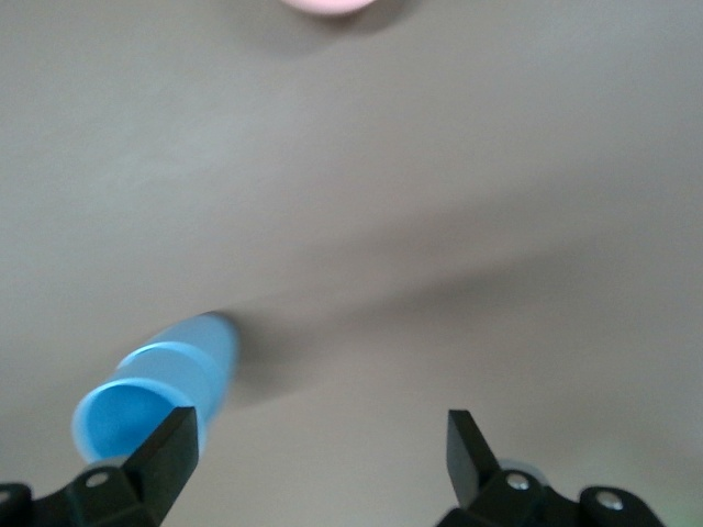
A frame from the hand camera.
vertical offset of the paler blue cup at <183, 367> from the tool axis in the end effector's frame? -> 26 millimetres down
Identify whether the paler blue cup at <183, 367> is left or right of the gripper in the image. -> left
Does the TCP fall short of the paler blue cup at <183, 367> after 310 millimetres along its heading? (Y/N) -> N
